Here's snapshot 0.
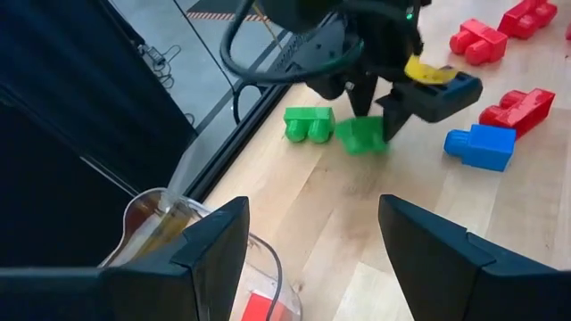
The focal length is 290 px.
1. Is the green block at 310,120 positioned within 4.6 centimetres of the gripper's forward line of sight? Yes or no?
Yes.
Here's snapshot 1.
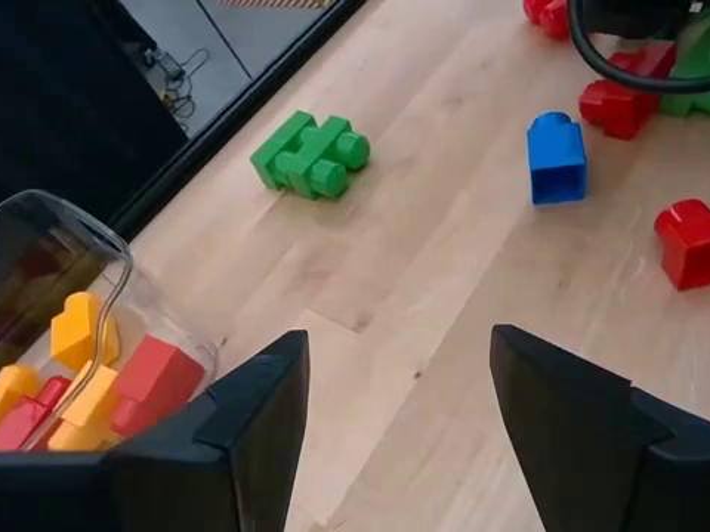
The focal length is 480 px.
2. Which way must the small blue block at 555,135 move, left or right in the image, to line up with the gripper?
Left.
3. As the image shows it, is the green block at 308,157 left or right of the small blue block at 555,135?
Left.
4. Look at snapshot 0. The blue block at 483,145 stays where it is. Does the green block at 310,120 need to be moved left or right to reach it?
Right.
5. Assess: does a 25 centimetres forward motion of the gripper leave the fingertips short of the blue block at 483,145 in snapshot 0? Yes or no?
No.
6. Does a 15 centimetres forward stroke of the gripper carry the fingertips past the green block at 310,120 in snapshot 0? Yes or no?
No.
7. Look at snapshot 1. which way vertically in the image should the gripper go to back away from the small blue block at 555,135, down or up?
Down.
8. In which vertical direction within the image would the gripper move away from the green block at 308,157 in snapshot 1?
Down.
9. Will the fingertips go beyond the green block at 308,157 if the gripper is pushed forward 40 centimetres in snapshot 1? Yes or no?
Yes.
